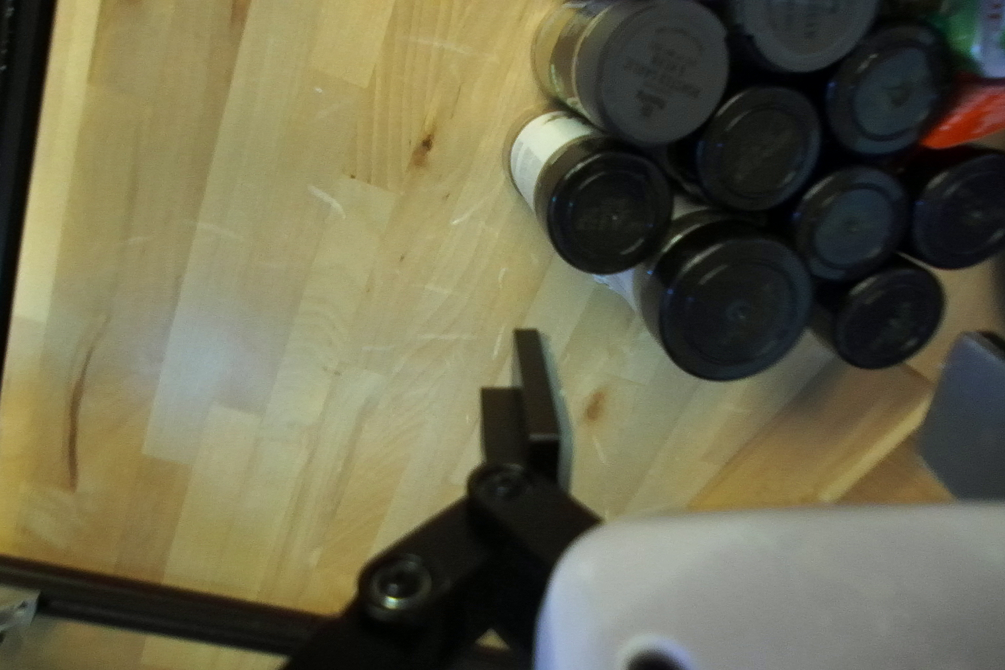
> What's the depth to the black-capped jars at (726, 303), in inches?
9.2 in.
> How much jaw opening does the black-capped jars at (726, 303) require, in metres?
0.058 m.
